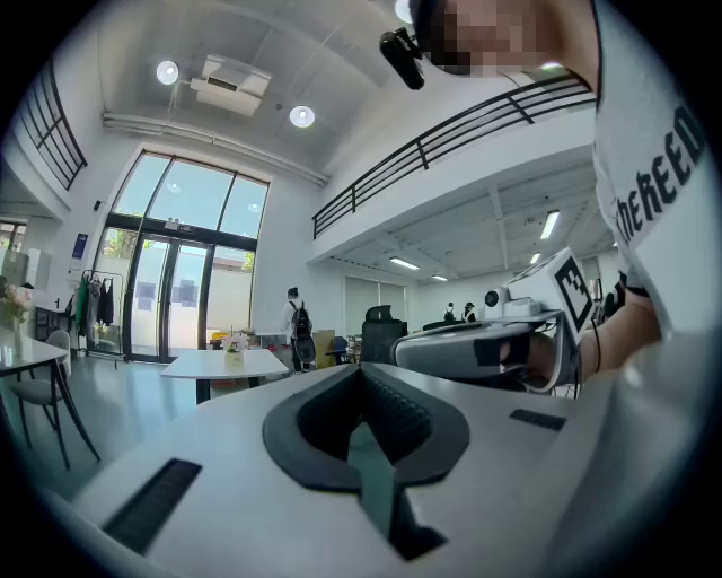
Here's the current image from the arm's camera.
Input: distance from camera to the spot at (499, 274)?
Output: ~4.59 meters
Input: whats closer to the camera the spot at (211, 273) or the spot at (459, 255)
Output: the spot at (211, 273)
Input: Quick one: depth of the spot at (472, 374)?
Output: ~0.08 meters
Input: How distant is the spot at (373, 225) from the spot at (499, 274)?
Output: ~4.78 meters
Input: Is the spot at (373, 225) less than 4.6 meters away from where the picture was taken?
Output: yep
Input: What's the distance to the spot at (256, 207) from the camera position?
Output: ~3.46 meters
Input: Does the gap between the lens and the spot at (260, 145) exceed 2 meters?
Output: yep
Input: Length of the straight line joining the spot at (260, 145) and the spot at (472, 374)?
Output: ~4.83 meters
